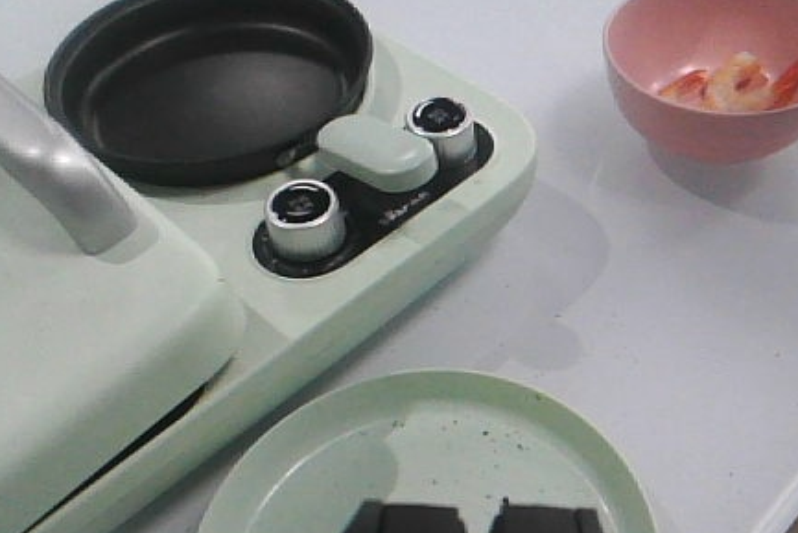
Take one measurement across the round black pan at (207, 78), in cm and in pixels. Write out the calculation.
Real size: about 16.1 cm
Opposite edges: (47, 101), (370, 58)
Size in pixels = sqrt((370 - 47)^2 + (101 - 58)^2) = 326 px
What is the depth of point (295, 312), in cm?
38.3
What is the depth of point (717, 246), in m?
0.48
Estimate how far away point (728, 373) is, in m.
0.43
